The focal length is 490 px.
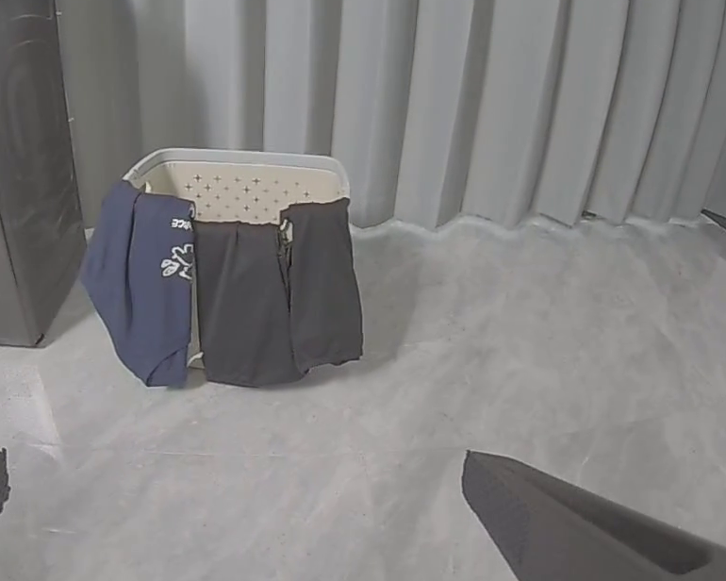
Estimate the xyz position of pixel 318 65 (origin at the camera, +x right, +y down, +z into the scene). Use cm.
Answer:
(-9.1, -54.6, 112.8)

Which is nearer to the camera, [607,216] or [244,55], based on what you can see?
[244,55]

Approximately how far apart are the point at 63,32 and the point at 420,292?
42.15 inches

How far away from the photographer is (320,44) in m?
1.11

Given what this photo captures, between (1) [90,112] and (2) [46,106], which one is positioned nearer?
(2) [46,106]

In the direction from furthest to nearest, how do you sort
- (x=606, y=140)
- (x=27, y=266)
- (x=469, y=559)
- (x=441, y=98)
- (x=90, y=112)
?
1. (x=606, y=140)
2. (x=441, y=98)
3. (x=90, y=112)
4. (x=27, y=266)
5. (x=469, y=559)

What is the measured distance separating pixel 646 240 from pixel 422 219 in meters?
0.79

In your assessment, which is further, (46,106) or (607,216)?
(607,216)

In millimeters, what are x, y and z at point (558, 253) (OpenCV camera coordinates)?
(578, -97, 1462)

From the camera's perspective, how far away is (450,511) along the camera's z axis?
0.73m

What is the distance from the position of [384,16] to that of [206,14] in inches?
17.16

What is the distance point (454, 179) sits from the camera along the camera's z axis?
142.4cm

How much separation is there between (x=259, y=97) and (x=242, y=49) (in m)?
0.15

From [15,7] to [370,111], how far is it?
872 millimetres

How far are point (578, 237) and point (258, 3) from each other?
1179mm

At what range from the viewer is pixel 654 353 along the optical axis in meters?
1.10

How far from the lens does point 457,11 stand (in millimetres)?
1134

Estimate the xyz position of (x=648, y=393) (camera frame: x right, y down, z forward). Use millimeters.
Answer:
(587, 219, 989)

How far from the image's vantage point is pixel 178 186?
3.028 feet

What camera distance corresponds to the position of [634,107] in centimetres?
141.5

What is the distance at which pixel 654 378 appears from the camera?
1032mm

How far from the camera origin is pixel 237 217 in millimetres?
970

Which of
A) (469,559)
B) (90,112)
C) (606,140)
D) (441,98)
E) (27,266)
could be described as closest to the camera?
(469,559)
